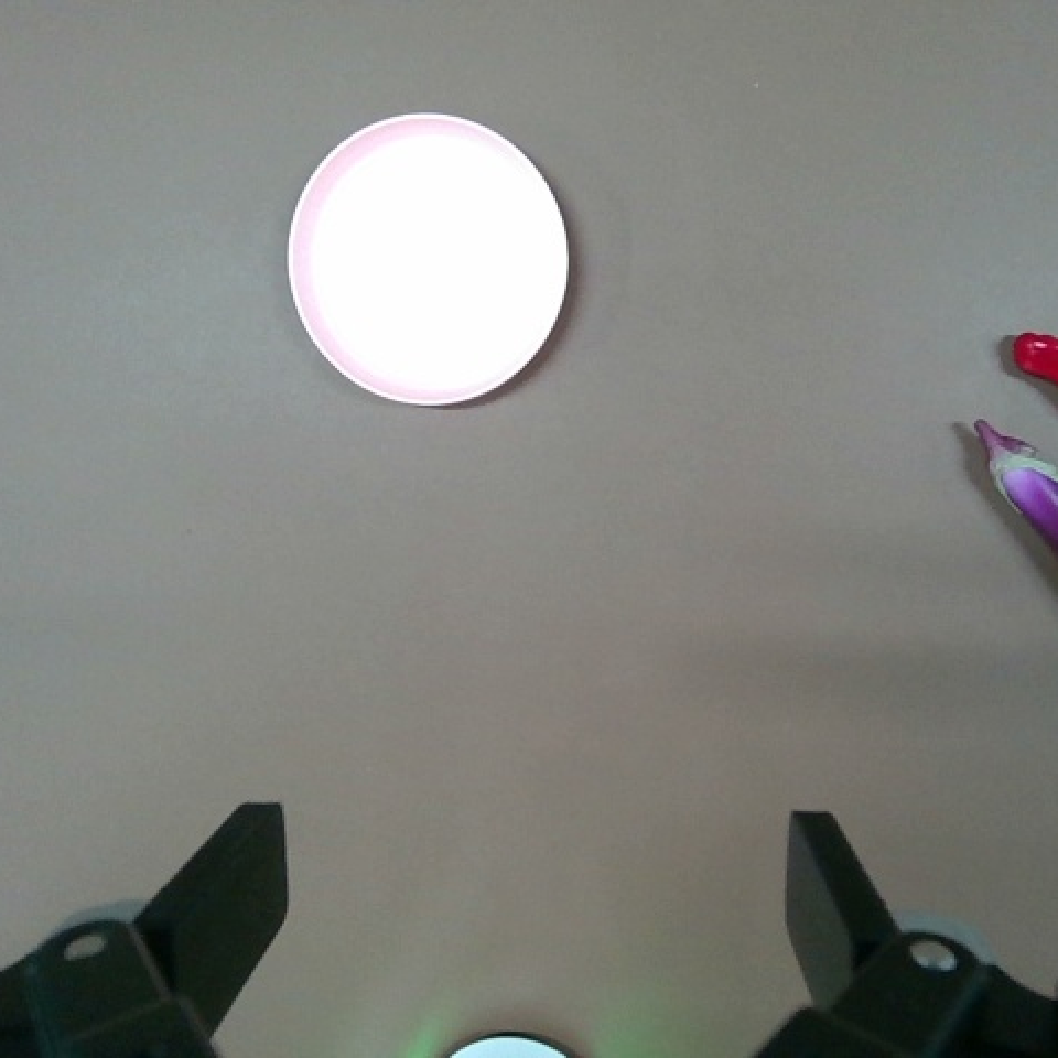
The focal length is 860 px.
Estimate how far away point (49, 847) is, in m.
0.70
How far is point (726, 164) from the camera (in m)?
0.60
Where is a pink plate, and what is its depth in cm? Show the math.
Location: (430, 252)
Edge pixels: (428, 115), (428, 404)
Apparent size = 404 − 115 = 289 px
Actual size ≈ 19.8 cm
Distance = focal length × actual size ÷ apparent size = 860 × 19.8 ÷ 289 = 58.9 cm
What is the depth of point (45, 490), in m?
0.66
